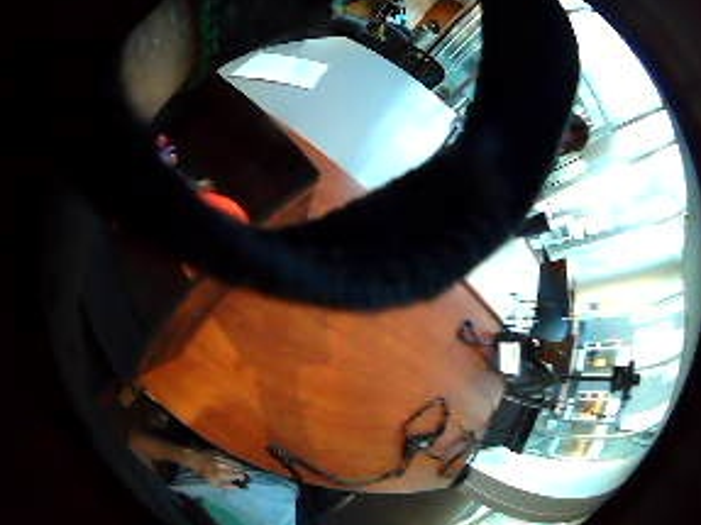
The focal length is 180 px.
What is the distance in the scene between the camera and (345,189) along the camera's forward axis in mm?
376

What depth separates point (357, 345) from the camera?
1.062 ft

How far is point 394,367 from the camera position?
0.335 metres

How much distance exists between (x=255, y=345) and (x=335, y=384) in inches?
6.15

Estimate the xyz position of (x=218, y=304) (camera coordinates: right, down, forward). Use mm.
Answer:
(-220, 68, 267)

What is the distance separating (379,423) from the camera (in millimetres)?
302

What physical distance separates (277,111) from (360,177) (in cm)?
27.9

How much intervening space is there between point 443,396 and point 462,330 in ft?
0.587

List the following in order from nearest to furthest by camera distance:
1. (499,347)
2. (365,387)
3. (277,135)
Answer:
(277,135) < (365,387) < (499,347)

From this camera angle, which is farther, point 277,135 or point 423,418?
point 423,418

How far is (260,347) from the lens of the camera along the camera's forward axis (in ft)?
0.899

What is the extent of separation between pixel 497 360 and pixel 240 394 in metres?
0.691

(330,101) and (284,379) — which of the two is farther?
(330,101)

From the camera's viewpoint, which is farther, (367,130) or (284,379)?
(367,130)

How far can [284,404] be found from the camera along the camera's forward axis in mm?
263

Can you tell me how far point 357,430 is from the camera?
287mm

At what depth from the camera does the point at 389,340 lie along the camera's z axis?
34.3cm

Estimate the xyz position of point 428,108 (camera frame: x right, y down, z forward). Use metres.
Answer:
(0.297, -0.628, 0.559)

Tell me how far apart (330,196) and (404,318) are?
292 millimetres

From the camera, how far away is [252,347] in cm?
27.0

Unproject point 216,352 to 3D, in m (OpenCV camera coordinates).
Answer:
(-0.226, 0.147, 0.248)

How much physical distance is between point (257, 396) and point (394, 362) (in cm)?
26.4

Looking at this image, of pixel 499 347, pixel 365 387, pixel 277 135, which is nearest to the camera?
pixel 277 135
